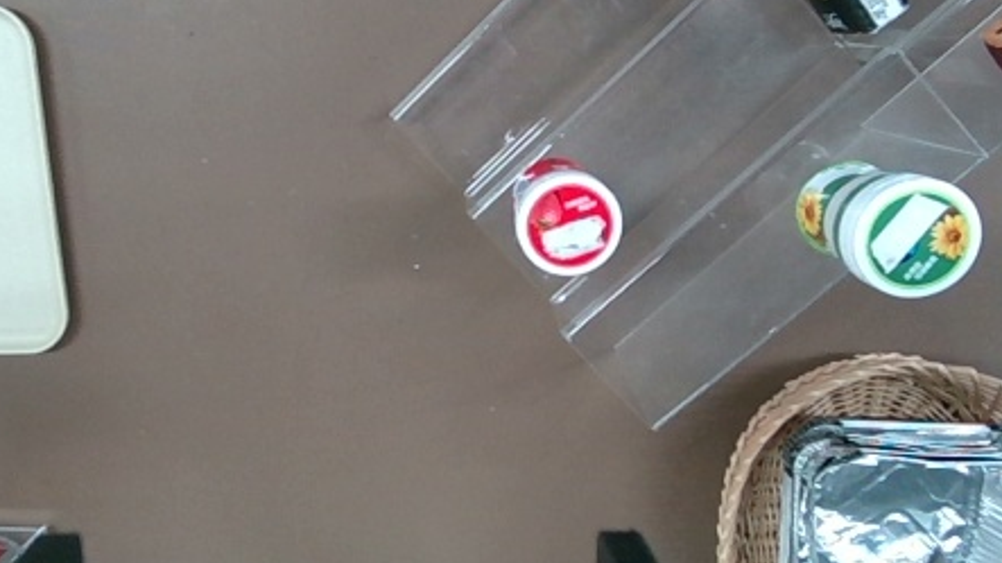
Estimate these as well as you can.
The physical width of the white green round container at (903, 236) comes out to 4.7 centimetres.
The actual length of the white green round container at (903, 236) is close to 8.1 centimetres.
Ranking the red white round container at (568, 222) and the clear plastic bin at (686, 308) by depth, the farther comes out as the clear plastic bin.
